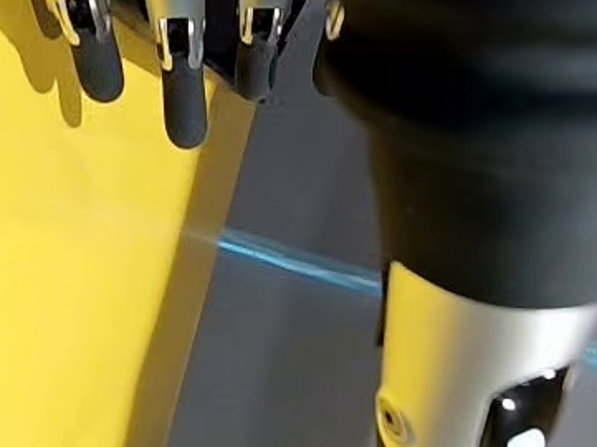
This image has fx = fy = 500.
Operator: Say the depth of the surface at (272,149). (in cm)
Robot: 70.3cm.
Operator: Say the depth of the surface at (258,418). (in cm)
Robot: 74.2cm.
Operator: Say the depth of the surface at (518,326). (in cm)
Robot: 7.6cm.
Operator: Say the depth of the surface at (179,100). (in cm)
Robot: 15.7cm.
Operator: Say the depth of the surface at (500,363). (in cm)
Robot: 7.8cm.
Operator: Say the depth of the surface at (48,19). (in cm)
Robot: 16.3cm.
